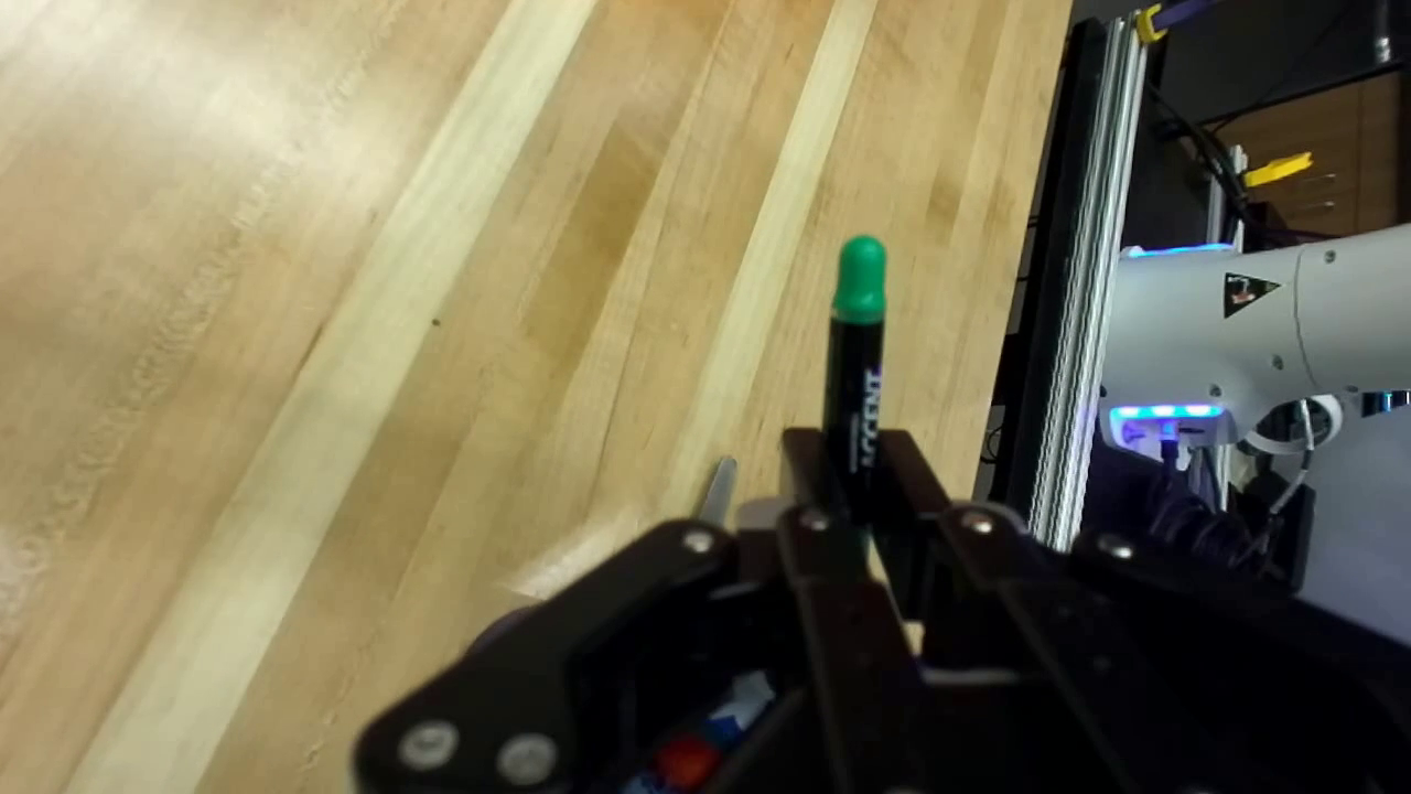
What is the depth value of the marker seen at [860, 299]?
about 14.5 centimeters
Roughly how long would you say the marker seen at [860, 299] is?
about 4.6 centimeters
